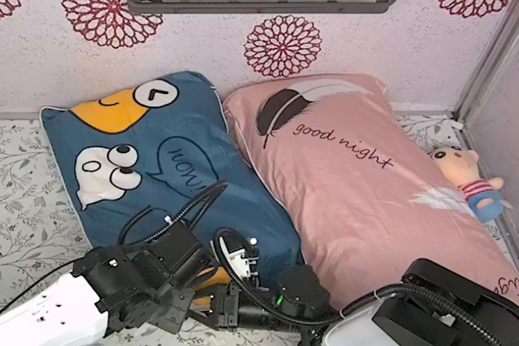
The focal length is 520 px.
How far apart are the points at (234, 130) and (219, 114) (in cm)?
5.6
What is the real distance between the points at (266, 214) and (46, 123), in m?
0.56
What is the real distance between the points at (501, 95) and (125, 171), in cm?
84.5
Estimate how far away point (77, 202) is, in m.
1.01
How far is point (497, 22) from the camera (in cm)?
109.2
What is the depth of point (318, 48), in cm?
115.9
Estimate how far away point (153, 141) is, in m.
1.07
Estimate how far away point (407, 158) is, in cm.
98.4
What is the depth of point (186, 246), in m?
0.59
